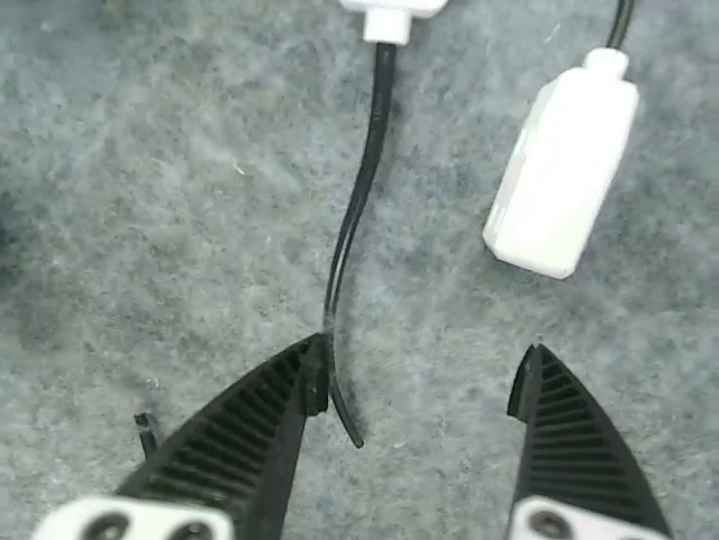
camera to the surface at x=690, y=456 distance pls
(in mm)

181mm

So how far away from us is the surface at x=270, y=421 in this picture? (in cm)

10.0cm

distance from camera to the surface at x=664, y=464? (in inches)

7.1in

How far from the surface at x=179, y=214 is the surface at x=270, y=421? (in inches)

3.3in

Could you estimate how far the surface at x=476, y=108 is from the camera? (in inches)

6.0in

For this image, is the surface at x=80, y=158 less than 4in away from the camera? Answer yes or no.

no

